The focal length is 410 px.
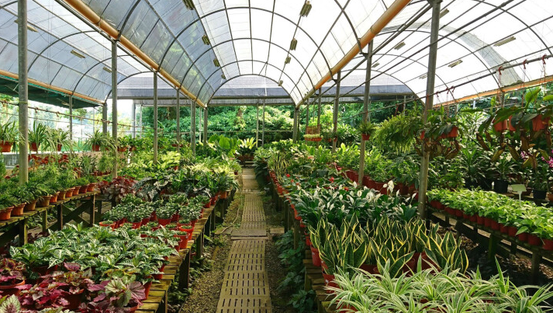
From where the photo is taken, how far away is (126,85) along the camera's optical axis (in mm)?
19179

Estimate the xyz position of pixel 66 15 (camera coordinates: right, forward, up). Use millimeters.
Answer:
(-5154, 10016, 3453)

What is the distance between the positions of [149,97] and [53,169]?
14.2 m

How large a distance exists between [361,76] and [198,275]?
15.7 m

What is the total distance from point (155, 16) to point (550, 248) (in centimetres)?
836

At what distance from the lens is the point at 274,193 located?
32.5ft

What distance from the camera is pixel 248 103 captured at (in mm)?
21477

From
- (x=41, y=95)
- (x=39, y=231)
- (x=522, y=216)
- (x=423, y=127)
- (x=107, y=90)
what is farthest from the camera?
(x=107, y=90)

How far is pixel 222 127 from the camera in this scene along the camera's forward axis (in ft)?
74.3

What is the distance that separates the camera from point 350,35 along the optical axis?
8.42 metres

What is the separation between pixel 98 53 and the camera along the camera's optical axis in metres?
14.0

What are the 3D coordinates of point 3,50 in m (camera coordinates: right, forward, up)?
(-7.39, 11.00, 2.85)

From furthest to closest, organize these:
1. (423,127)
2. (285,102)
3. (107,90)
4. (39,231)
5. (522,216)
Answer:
1. (285,102)
2. (107,90)
3. (39,231)
4. (423,127)
5. (522,216)

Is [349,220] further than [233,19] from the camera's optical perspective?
No

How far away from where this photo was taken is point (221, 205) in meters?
8.39

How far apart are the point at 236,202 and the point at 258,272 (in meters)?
5.69

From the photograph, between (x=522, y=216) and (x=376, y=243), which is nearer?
(x=376, y=243)

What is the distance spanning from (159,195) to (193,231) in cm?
189

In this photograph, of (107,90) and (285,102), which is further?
(285,102)

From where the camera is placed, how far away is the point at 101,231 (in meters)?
3.17

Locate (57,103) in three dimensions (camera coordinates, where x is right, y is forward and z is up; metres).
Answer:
(-8.35, 15.42, 2.00)

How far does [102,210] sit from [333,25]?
662 centimetres

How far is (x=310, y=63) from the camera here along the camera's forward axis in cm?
1353
